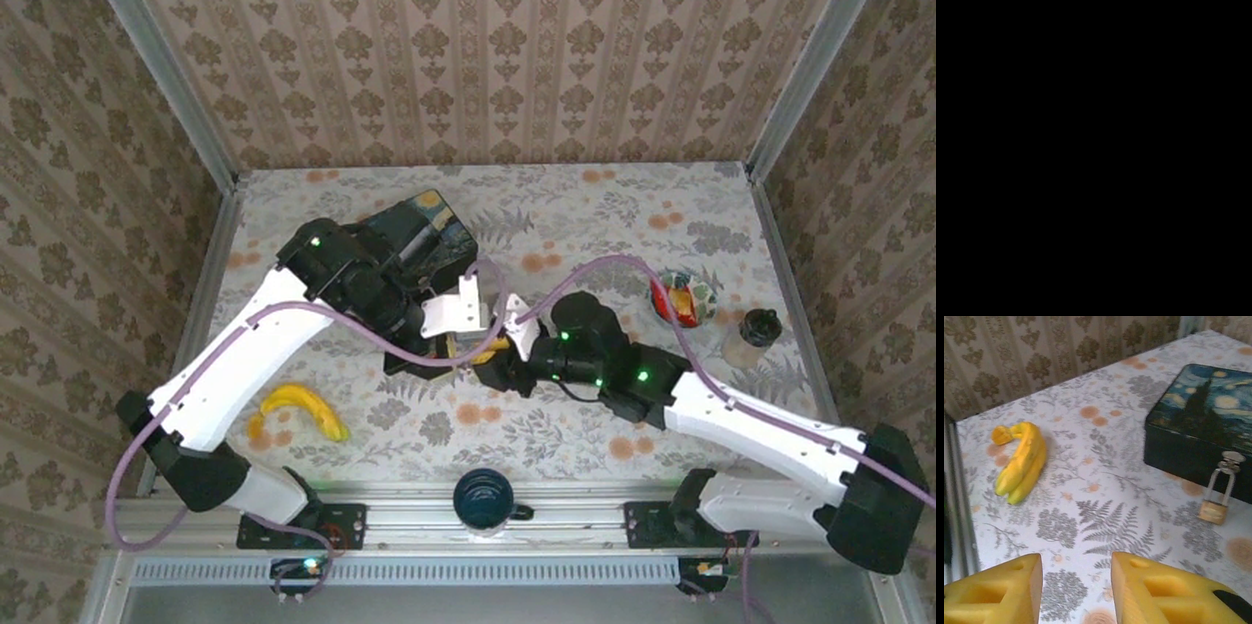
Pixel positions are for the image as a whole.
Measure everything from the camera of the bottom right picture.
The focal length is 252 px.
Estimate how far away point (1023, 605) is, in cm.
6.4
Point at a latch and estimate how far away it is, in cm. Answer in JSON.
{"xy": [1232, 460], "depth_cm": 30.1}
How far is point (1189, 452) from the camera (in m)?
0.336
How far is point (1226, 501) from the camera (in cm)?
31.6
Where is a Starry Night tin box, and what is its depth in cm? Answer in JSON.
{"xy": [1213, 412], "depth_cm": 34.1}
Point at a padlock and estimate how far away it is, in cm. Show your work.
Position in the image: (1213, 511)
Endpoints: (1210, 521), (1233, 451)
Apparent span = √((1233 − 1210)² + (521 − 451)²) = 74 px
Real span ≈ 9.3 cm
Depth = focal length × real span ÷ apparent span = 252 × 9.3 ÷ 74 = 31.7 cm
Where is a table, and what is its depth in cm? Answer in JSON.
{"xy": [1078, 477], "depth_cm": 41.5}
